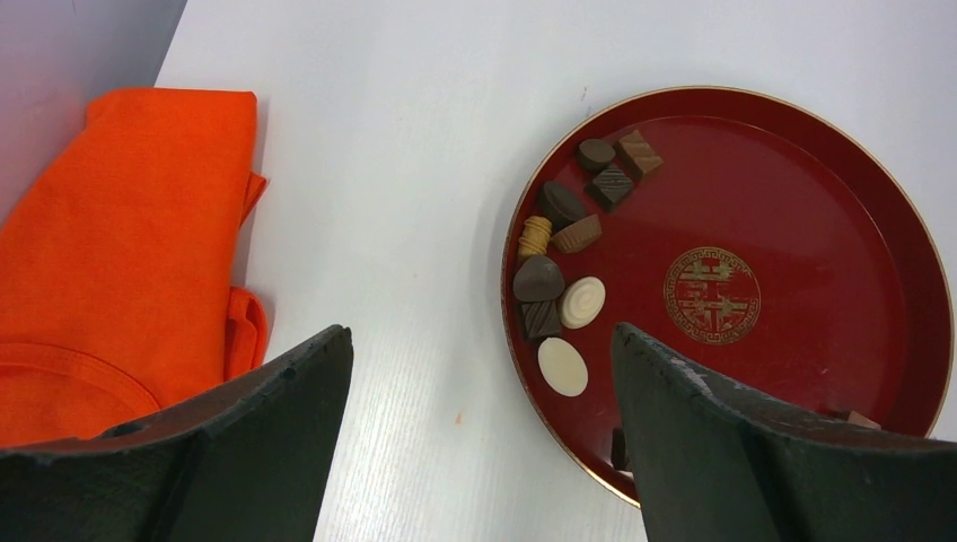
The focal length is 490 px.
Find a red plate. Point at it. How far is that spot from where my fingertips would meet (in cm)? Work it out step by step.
Where the fingertips would meet: pixel (479, 333), depth ≈ 14.9 cm
Red plate: pixel (772, 200), depth ≈ 36.2 cm
Forward = object depth - fingertip depth = 36.2 - 14.9 = 21.3 cm
Right of the fingertips ≈ 21.6 cm
Down from the fingertips ≈ -7.3 cm
Straight-line distance = √(forward² + right² + down²) = √(21.3² + 21.6² + (-7.3)²) = 31.2 cm
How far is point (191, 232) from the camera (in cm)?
32.8
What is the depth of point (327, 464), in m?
0.126
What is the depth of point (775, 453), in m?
0.064
